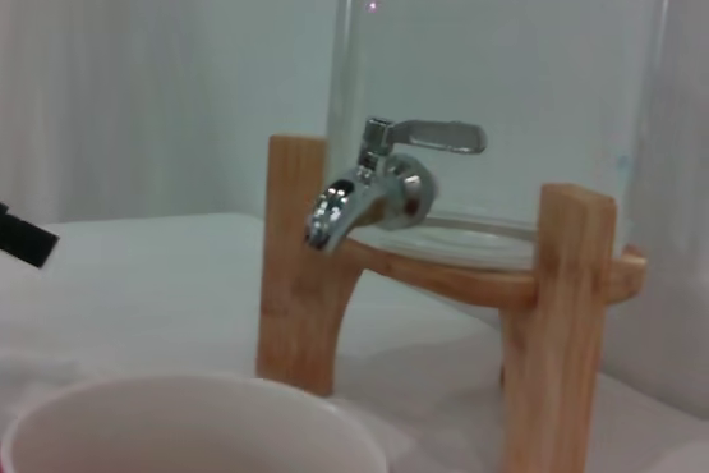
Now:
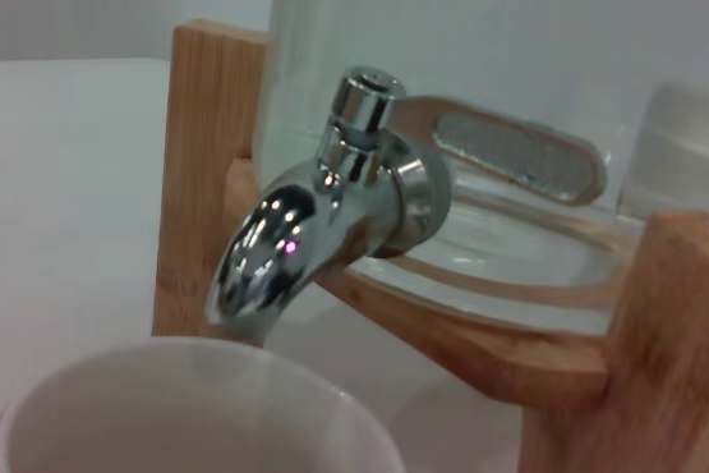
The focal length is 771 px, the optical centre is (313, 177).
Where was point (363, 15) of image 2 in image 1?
[377, 103]
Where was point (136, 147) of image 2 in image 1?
[230, 270]
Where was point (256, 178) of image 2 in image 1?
hidden
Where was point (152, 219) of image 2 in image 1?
[248, 309]
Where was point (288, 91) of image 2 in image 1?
[339, 154]
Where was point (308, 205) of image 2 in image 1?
[351, 186]
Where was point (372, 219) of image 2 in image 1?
[387, 197]
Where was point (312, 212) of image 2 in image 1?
[353, 190]
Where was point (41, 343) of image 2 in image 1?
[180, 372]
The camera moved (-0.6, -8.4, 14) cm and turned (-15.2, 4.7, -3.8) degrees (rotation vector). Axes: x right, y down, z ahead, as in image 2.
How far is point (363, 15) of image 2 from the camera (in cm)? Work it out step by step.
Same point in image 1: (377, 103)
Lens distortion: small
Corrected for the turn = (377, 103) rotated by (15.2, -4.7, 3.8) degrees = (327, -111)
Shift in y = -111 - 15 = -126 px
Pixels from centre = -111 - 177 = -288 px
Depth = (focal length × move down - pixels from centre × move ahead) / shift = (771 × (-8.4) - (-288) × 14) / (-126) = (-6476.4 - (-4032)) / (-126) = -2444.4 / (-126) = 19.4 cm
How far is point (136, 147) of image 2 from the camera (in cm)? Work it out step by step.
Same point in image 1: (230, 270)
Lens distortion: small
Corrected for the turn = (230, 270) rotated by (15.2, -4.7, 3.8) degrees = (165, 56)
Shift in y = 56 - 147 = -91 px
Pixels from centre = 56 - 177 = -121 px
Depth = (focal length × move down - pixels from centre × move ahead) / shift = (771 × (-8.4) - (-121) × 14) / (-91) = (-6476.4 - (-1694)) / (-91) = -4782.4 / (-91) = 52.6 cm
